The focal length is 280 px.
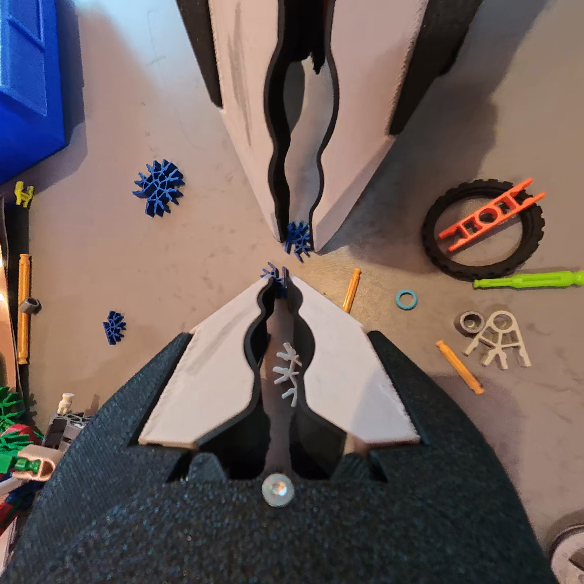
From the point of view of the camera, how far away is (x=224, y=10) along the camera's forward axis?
0.313 ft

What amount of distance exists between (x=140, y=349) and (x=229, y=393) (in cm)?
13.2

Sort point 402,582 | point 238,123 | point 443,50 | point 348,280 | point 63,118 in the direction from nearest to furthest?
point 402,582 < point 443,50 < point 238,123 < point 348,280 < point 63,118

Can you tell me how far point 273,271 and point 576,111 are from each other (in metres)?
0.152

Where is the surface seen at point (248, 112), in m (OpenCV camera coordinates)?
(-0.017, -0.068, 0.112)

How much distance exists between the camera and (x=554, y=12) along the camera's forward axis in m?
0.143

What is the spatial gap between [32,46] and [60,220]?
120 mm

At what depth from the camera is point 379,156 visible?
106mm

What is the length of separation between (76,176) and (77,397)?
17.0 centimetres

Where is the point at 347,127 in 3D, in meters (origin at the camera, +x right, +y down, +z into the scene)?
(0.019, -0.057, 0.102)

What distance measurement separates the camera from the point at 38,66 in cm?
20.9

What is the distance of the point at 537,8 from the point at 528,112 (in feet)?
0.175

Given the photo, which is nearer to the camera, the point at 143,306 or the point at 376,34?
the point at 376,34

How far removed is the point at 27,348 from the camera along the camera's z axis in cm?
20.4

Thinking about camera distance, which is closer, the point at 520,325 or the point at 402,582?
the point at 402,582

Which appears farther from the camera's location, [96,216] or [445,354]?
[96,216]

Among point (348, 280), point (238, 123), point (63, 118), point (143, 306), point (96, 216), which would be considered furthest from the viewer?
point (63, 118)

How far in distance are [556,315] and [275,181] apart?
13.1 cm

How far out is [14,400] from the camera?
7.40 inches

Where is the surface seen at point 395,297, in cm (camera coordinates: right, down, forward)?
(5.0, 0.3, 13.9)

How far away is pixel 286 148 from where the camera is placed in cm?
12.6

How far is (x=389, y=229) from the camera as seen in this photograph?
146mm

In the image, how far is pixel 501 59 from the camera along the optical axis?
5.74 inches
